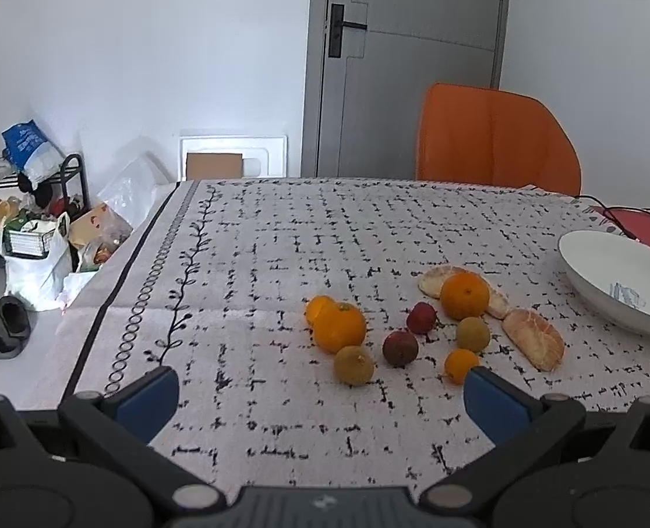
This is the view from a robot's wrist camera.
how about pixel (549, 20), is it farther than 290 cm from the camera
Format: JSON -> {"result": false}
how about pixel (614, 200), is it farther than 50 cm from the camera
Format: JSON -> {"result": true}
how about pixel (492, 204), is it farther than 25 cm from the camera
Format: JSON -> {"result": true}
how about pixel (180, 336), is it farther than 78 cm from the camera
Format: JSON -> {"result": false}
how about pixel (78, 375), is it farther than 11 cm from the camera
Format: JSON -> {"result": true}
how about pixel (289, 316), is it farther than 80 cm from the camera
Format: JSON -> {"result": false}
